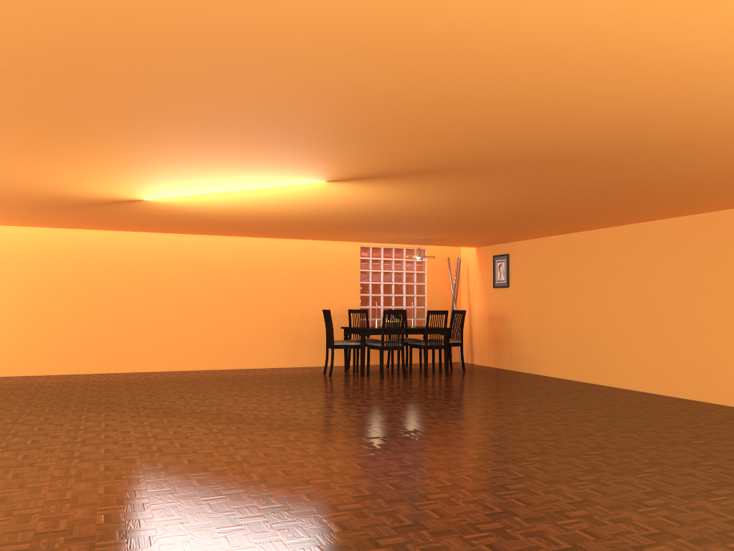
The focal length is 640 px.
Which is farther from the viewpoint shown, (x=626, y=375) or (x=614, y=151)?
(x=626, y=375)

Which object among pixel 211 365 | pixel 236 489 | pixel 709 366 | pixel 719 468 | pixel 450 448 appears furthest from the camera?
pixel 211 365

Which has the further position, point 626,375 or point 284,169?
point 626,375

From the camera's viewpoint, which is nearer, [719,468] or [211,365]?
[719,468]

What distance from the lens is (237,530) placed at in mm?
2407

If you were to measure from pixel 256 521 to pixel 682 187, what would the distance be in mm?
3757

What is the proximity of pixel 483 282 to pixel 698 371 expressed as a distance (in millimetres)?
3699

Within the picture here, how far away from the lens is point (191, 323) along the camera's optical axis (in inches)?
323

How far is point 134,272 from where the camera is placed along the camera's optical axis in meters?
7.97

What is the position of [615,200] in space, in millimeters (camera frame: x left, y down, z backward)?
(-2010, -606, -5143)

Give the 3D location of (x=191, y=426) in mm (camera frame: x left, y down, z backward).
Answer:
(1227, 1056, -4449)

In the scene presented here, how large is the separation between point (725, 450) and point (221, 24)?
3.66 m

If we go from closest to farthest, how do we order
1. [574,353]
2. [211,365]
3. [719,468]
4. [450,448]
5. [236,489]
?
1. [236,489]
2. [719,468]
3. [450,448]
4. [574,353]
5. [211,365]

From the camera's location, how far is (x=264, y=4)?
1.83 meters

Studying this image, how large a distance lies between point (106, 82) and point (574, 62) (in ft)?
5.79

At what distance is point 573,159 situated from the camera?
372cm

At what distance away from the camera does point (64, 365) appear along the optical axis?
7.63 meters

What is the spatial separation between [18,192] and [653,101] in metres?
4.54

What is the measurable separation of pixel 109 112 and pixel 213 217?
347cm

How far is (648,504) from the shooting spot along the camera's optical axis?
9.04ft

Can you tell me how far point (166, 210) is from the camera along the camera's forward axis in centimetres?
586

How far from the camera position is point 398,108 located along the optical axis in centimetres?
278

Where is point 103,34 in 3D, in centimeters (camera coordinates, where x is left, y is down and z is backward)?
(84, -77, -204)
